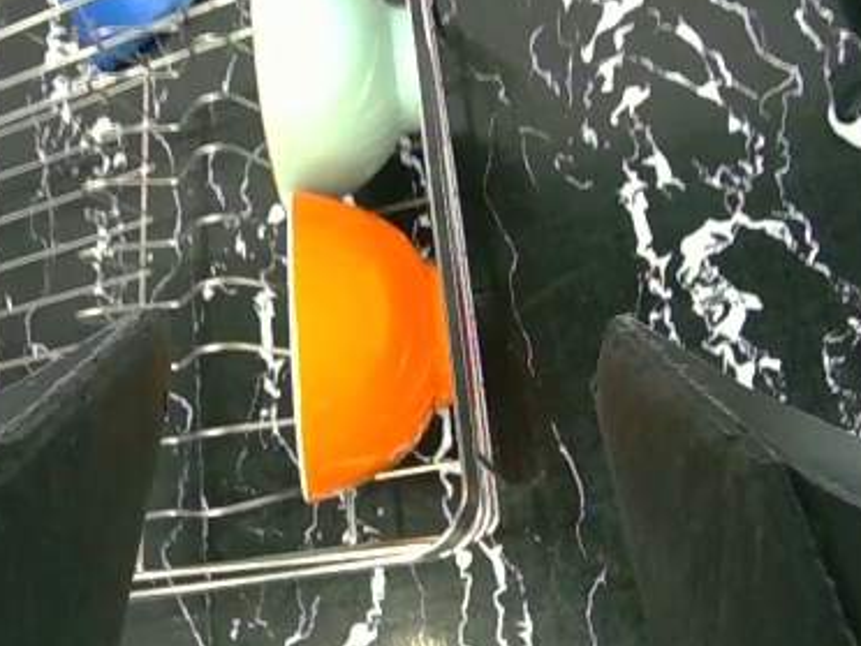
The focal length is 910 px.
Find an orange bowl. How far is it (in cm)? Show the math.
Location: (371, 366)
Edges: (364, 210), (377, 472)
Size in pixels = sqrt((377 - 364)**2 + (472 - 210)**2) = 262 px
Physical size ~ 9.5 cm
Depth = focal length * physical size / size in pixels = 910 * 9.5 / 262 = 33.0 cm
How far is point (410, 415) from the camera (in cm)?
32.1
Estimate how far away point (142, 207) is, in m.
0.521
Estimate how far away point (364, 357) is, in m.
0.305
